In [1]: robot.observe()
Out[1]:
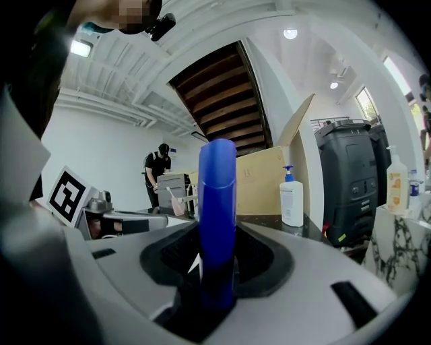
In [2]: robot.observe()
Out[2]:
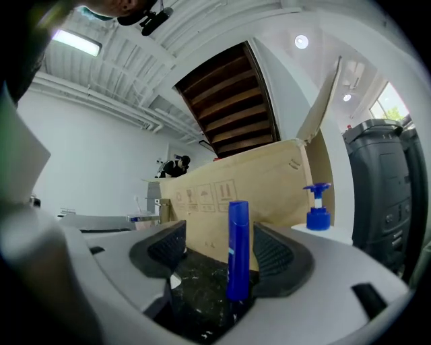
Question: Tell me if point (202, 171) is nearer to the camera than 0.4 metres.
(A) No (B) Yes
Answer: B

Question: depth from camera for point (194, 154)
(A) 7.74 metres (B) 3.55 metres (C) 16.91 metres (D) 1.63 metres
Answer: B

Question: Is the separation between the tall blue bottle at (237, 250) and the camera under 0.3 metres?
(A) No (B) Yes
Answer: B

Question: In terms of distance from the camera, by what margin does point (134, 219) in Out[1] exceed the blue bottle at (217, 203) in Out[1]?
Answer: 0.05 metres.

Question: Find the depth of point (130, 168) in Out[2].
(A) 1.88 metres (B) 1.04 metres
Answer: A

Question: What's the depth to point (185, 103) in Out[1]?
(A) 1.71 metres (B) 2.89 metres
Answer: A

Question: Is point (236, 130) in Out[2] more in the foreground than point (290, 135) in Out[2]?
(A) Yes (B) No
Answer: B

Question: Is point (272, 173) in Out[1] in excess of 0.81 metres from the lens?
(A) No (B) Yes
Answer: A

